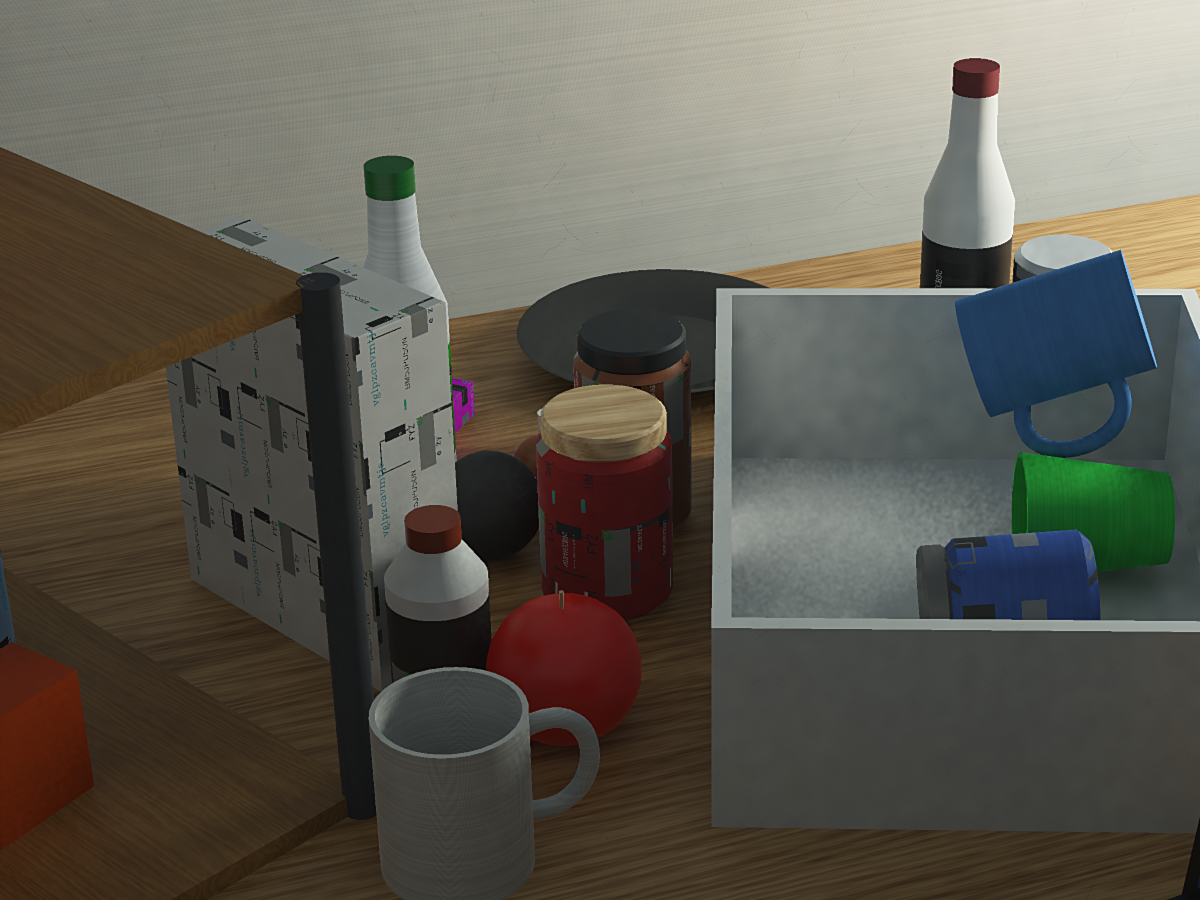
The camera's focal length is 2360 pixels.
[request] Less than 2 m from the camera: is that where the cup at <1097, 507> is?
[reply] yes
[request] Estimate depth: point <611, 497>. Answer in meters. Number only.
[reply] 1.33
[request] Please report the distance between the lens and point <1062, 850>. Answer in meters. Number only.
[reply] 1.18
